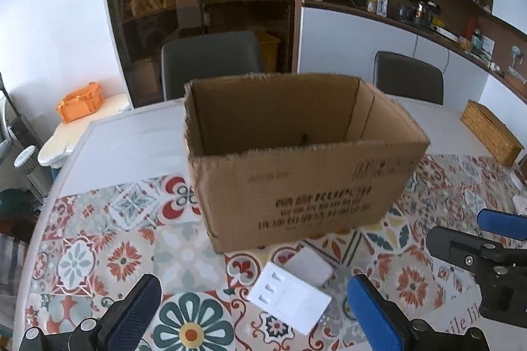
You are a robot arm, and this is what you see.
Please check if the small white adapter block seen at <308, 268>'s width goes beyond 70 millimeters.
no
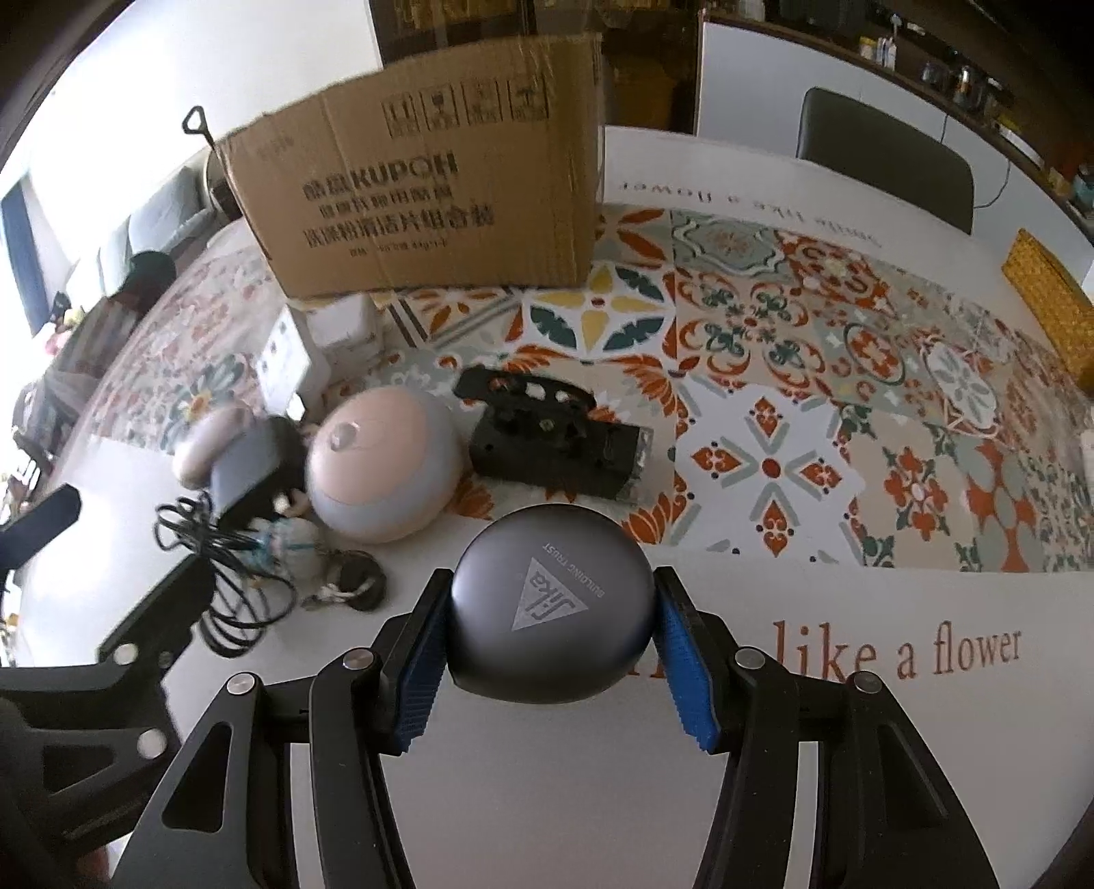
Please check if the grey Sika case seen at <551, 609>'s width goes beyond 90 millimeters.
no
